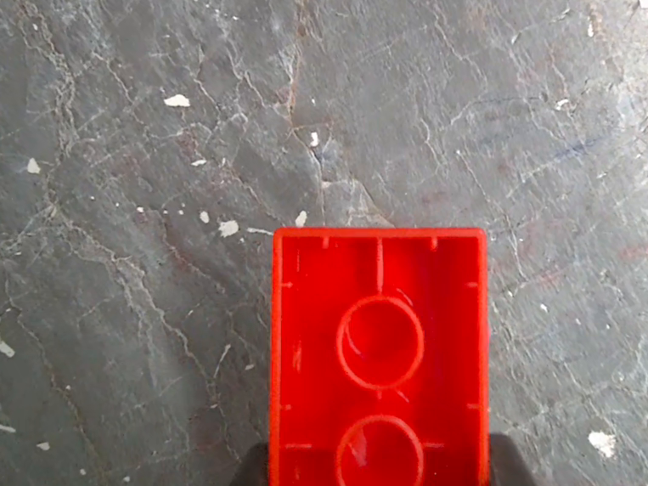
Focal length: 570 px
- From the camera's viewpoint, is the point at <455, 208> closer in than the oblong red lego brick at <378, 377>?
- no
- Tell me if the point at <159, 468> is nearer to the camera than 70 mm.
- no
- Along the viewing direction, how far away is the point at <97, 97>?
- 166 mm
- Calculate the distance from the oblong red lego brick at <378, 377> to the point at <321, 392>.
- 9 mm
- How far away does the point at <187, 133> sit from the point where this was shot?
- 162 mm
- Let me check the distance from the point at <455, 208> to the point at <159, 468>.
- 105 mm
